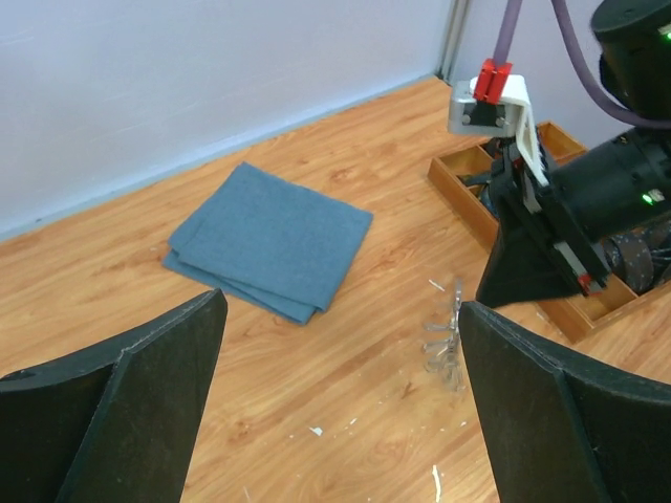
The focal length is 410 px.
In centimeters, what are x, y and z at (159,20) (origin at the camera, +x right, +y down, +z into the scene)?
(-24.6, -31.8, 54.7)

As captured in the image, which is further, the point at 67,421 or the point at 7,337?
the point at 7,337

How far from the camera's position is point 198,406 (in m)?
0.125

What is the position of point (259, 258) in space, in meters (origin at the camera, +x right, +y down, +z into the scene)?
(-0.115, 0.004, 0.573)

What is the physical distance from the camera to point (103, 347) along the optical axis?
9.2 centimetres

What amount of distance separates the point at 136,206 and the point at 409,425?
0.515 meters

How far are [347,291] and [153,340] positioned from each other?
1.550ft

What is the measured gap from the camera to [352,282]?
57.5 centimetres

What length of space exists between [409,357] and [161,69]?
535 millimetres

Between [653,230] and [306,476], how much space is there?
54.8 centimetres

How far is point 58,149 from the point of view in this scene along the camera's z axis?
58.2 centimetres

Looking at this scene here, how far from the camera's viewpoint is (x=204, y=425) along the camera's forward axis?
1.484 ft

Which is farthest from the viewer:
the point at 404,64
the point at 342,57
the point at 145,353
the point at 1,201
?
the point at 404,64

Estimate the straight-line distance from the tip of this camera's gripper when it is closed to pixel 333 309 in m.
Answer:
0.402

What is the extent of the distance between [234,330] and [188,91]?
38.5 centimetres

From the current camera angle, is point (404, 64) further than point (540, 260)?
Yes

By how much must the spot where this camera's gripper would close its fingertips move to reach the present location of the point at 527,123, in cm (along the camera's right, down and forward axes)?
(11.0, -9.6, 9.0)

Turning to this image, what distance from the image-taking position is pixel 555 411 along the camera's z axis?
80mm

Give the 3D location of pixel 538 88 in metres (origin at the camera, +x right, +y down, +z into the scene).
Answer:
(0.378, -0.321, 0.781)

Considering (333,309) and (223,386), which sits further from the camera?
(333,309)

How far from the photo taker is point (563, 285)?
286 millimetres

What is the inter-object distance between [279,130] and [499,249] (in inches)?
22.86

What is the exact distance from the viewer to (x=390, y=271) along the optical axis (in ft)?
1.927

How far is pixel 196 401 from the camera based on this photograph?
12.2 cm

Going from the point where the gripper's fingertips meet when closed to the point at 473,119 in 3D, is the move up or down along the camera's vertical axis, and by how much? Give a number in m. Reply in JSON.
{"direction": "up", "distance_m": 0.098}

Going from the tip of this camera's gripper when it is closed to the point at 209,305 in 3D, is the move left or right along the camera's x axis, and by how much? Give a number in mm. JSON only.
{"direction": "left", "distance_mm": 42}

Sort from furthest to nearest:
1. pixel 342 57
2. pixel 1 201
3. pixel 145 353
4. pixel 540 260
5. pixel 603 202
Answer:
pixel 342 57, pixel 1 201, pixel 540 260, pixel 603 202, pixel 145 353
